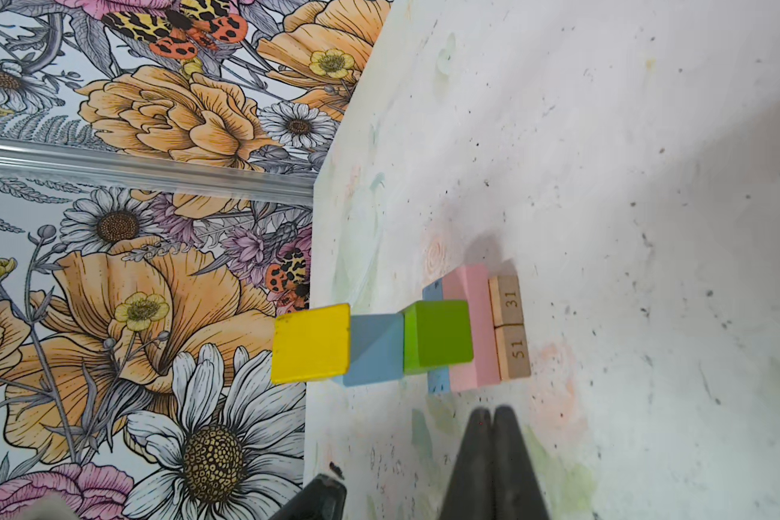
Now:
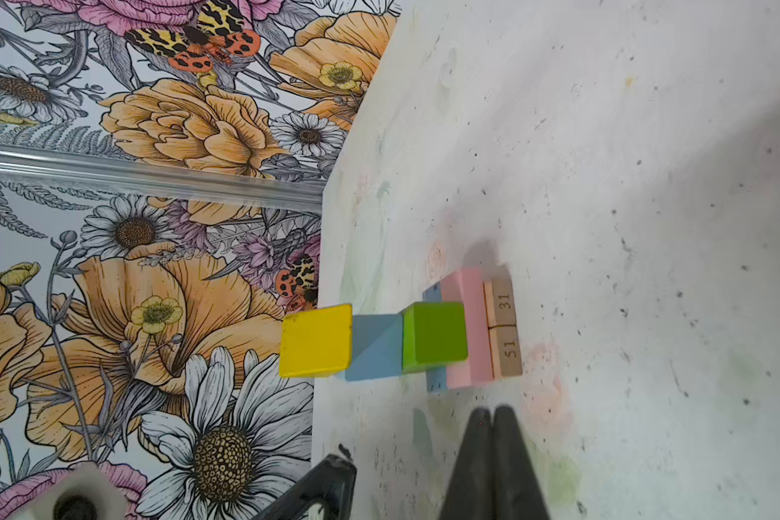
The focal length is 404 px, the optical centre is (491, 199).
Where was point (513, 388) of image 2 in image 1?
[521, 390]
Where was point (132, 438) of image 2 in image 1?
[117, 438]
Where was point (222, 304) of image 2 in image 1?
[210, 300]
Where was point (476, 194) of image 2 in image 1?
[478, 186]
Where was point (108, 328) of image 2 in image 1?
[90, 326]
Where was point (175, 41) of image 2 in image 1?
[157, 25]
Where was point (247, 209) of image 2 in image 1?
[236, 202]
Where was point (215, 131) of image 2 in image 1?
[201, 121]
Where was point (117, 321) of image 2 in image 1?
[100, 318]
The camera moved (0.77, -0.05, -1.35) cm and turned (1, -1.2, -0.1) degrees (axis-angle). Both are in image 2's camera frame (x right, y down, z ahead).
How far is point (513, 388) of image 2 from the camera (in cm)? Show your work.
Match in image 1: (521, 390)
Lens distortion: small, but non-square pixels can throw off triangulation
Estimated depth ≈ 22.6 cm
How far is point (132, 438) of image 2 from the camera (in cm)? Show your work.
Match in image 1: (117, 438)
Lens distortion: small, but non-square pixels can throw off triangulation
Estimated depth ≈ 60.4 cm
